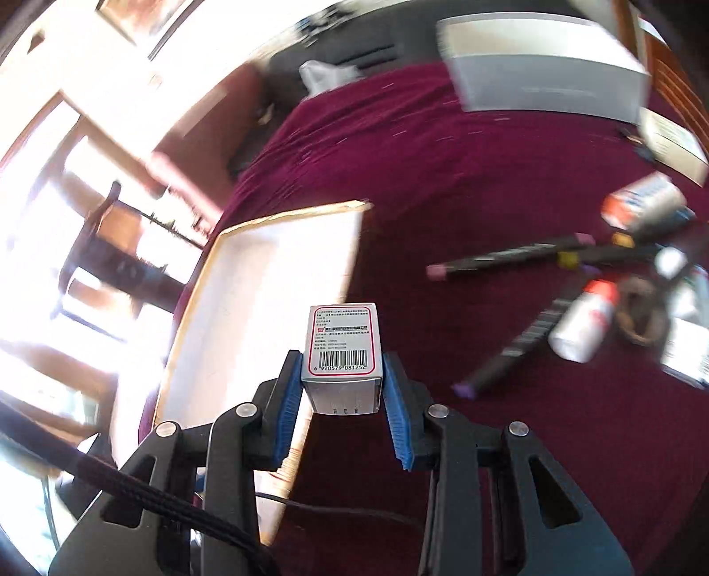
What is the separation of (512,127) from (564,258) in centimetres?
20.2

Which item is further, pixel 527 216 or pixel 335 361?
pixel 527 216

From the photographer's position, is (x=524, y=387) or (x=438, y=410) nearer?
(x=438, y=410)

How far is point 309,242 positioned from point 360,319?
215 mm

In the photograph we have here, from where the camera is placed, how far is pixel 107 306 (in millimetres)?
2148

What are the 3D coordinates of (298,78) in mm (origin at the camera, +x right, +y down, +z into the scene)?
(-236, -1172, 1152)

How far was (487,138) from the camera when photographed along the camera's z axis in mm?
262

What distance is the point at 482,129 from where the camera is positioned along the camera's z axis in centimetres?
27.1

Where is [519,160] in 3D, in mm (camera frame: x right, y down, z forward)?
(197, -144, 228)

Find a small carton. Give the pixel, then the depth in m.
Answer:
(344, 350), 0.112 m

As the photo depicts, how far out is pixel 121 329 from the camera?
7.462 feet

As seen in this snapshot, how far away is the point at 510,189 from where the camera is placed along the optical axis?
0.222 metres

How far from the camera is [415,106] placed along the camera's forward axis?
351mm

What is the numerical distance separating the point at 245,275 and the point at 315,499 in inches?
11.17

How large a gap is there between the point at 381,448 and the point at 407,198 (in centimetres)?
24.4

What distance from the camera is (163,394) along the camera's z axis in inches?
11.17

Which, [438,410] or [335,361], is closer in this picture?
[438,410]

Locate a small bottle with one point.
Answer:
(585, 319)

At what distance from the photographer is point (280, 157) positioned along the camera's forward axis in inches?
18.48
